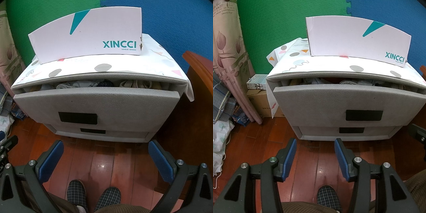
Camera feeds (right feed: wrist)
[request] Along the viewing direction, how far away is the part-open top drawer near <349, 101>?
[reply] ~23.1 cm
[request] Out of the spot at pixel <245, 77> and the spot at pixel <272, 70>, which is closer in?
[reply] The spot at pixel <272, 70>
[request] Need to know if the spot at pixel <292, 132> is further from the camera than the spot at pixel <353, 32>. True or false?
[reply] True
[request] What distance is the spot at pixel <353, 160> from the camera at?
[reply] ~7.1 cm
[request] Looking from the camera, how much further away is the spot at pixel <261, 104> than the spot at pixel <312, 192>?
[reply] ~22.5 cm
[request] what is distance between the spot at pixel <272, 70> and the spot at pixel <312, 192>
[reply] ~56.4 cm
